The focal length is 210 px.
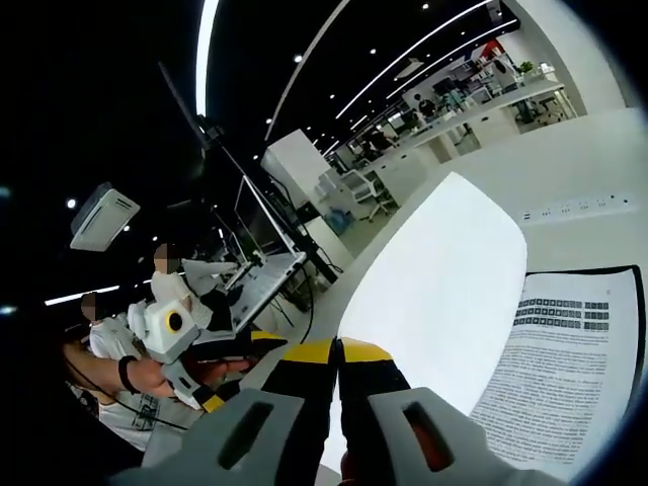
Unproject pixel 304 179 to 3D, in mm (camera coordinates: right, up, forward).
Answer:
(-588, 1425, 4302)

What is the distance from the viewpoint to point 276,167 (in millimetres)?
4375

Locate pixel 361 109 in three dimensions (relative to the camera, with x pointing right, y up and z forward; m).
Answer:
(0.777, 3.618, 4.741)

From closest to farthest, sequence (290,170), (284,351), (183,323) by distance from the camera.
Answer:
(183,323)
(284,351)
(290,170)

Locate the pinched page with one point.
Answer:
(444, 273)

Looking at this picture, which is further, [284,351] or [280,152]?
[280,152]

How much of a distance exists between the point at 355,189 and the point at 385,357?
339.2 cm

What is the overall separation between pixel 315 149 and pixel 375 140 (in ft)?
4.716

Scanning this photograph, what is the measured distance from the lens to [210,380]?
0.218 m

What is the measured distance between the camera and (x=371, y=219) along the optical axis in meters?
3.530

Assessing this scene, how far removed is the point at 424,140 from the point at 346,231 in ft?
7.394

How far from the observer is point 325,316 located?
1.586ft

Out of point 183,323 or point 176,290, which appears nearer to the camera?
point 183,323

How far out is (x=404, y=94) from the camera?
4.243 meters

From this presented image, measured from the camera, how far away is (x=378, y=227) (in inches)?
120.25

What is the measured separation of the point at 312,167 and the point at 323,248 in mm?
2993

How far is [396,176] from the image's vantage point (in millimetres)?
2599

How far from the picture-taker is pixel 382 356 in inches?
3.41
